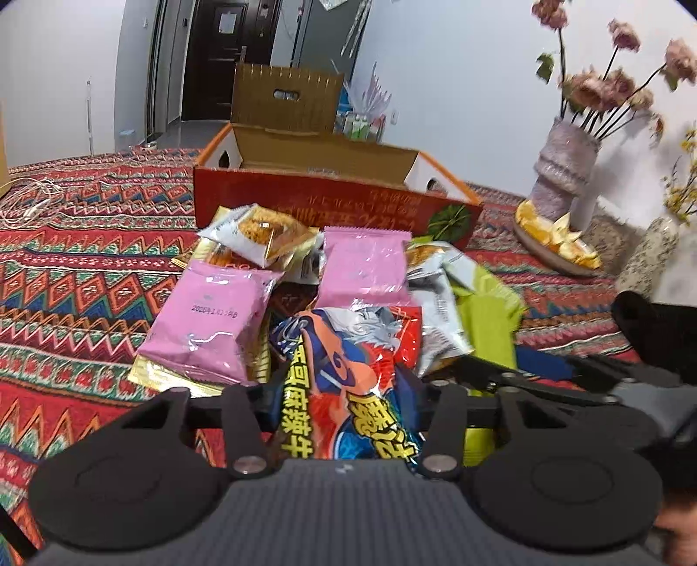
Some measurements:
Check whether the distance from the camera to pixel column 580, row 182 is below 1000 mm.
yes
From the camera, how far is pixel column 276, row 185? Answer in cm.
Somewhere near 30.1 cm.
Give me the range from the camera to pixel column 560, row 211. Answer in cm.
59.7 cm, roughly.
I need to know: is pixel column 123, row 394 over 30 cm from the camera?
no
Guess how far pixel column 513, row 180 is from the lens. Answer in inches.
Depth: 34.9 in.
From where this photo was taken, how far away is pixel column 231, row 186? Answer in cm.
About 29.3 cm from the camera.
